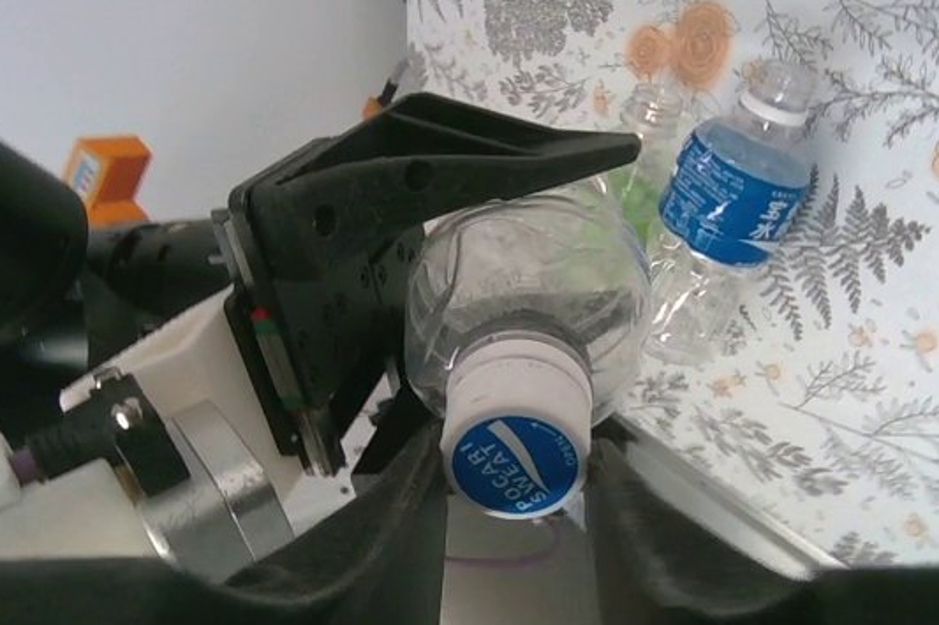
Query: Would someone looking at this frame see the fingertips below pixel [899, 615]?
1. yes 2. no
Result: 2
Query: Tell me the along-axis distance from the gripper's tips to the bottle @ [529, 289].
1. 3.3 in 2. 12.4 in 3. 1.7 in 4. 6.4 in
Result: 3
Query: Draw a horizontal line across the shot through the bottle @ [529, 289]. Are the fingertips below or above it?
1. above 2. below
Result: 2
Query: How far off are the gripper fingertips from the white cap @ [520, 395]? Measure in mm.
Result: 20 mm.
